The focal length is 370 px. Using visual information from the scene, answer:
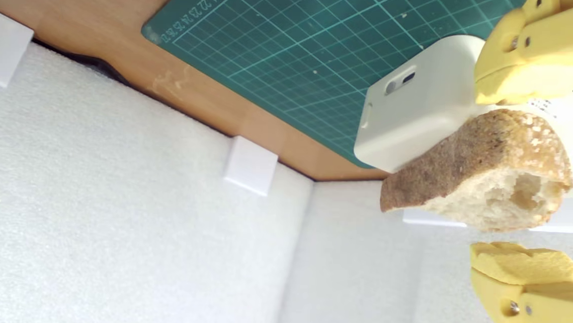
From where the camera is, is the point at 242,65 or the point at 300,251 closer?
the point at 242,65

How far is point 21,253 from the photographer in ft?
1.221

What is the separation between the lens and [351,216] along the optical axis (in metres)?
0.548

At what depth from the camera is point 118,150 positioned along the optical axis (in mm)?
439

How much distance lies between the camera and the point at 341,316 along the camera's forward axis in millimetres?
488

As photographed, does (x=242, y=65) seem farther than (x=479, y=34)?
Yes

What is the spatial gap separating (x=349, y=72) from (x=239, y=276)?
343 mm

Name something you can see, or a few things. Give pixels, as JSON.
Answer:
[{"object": "bread", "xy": [485, 183]}]

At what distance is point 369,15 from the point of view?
0.807ft

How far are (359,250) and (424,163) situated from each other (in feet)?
0.936

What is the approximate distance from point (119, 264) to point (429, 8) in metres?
0.402

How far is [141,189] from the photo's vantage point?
0.451m

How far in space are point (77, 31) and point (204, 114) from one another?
0.168m

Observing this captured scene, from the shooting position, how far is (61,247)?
39.4 cm

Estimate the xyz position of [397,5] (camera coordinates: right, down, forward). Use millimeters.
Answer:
(67, -93, 233)

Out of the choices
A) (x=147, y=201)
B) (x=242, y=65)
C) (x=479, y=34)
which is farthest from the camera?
(x=147, y=201)

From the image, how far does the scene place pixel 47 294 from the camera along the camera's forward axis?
383mm

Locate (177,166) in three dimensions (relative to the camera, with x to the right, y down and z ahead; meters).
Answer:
(-0.142, 0.006, 0.482)
